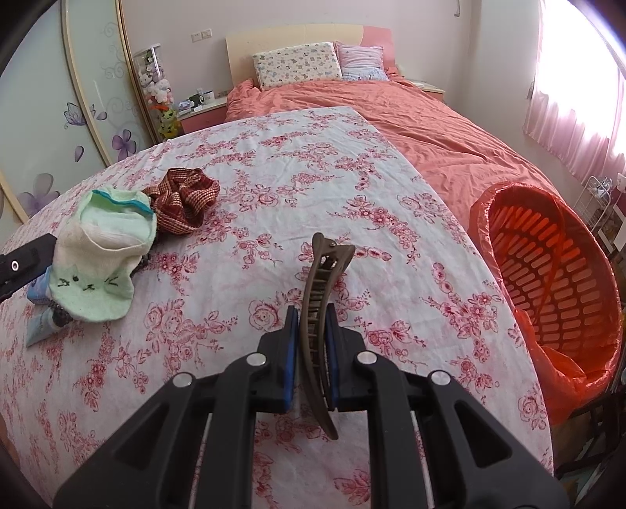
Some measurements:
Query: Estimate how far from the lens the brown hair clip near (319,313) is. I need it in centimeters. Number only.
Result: 10.6
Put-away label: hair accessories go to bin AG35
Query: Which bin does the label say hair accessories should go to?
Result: The label says they go to bin AG35.
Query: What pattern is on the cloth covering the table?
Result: It has a pink and red floral pattern on a white background.
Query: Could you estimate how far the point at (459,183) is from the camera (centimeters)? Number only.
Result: 60.0
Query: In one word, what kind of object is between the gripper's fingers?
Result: Clip
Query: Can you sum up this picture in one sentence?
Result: A black gripper reaches over a table with a floral cloth in a bedroom, with a hair clip between its fingers, some small fabric items to the left, and a bed behind.
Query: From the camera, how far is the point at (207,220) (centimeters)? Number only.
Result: 18.9
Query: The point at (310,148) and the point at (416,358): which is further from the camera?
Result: point at (310,148)
